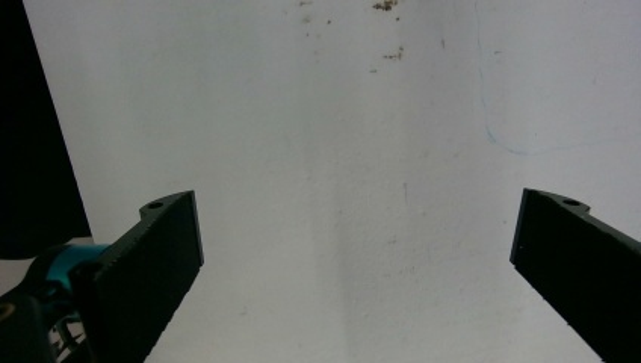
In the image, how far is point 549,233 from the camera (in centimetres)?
8.4

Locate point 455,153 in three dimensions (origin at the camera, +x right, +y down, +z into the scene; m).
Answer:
(0.100, -0.020, 0.241)

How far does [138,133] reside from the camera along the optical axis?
235 mm

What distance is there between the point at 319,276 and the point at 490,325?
147mm

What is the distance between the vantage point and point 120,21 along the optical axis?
22.1 cm

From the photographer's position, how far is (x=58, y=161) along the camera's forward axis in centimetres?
24.2

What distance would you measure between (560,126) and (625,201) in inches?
3.19

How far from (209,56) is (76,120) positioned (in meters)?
0.107

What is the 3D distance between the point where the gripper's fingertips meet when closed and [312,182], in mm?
132

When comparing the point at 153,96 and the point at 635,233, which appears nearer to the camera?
the point at 153,96

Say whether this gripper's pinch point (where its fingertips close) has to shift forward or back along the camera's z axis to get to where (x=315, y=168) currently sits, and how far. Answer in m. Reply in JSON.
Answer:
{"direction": "forward", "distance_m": 0.129}

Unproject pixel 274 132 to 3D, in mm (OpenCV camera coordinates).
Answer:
(-33, -35, 236)

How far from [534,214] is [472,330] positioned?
0.221 metres

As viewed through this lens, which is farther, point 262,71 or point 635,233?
point 635,233

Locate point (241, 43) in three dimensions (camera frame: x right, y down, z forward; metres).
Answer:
(-0.054, -0.094, 0.224)

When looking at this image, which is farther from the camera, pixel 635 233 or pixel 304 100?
pixel 635 233

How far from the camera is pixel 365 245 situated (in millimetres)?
252

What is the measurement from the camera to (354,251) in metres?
0.253

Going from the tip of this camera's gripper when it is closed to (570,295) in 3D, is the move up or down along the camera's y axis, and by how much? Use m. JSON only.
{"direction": "down", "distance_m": 0.020}

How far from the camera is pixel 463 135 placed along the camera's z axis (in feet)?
0.782

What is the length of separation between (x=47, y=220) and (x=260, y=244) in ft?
0.539

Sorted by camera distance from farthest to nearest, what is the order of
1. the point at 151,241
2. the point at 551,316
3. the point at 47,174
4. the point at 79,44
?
the point at 551,316, the point at 47,174, the point at 79,44, the point at 151,241

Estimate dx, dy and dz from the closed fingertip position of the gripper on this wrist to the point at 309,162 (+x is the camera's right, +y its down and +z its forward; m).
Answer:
(-0.017, -0.020, 0.128)

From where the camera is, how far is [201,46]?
22.5cm

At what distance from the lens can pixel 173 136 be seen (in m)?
0.236

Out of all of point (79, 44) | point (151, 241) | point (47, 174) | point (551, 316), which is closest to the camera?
point (151, 241)

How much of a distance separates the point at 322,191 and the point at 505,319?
184 millimetres
